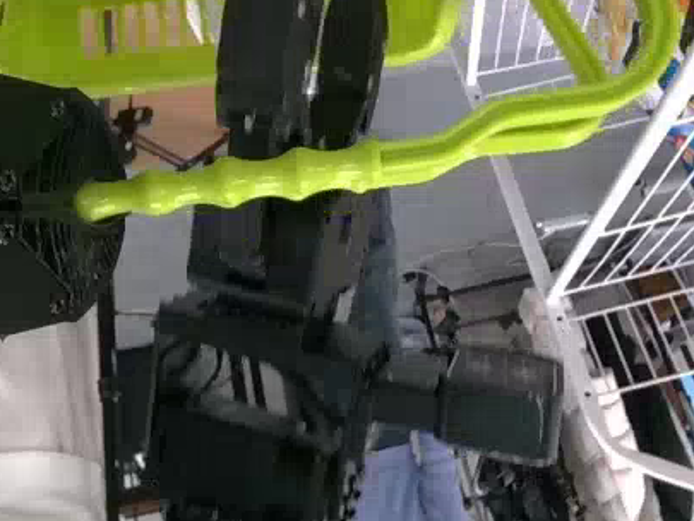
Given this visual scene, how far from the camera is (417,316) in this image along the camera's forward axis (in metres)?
3.28

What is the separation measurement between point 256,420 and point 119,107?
121.9cm

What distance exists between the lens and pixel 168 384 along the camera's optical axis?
1.019 feet

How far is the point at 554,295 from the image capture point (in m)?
0.65

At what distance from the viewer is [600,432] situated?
0.64 meters

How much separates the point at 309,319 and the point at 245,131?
8.5 centimetres

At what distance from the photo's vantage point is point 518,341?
3156mm

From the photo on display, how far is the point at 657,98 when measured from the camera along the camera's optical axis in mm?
636

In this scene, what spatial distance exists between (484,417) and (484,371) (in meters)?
0.02

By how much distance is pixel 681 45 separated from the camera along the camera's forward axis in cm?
55.5

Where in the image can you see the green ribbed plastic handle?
[489, 131]

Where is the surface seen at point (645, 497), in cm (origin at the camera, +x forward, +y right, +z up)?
(272.0, 117.7, -93.4)

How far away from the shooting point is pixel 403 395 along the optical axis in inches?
10.95

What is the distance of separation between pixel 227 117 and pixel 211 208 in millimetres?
42

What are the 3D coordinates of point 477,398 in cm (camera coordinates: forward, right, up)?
(26.4, 5.0, -5.3)

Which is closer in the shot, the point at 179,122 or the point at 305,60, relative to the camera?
the point at 305,60
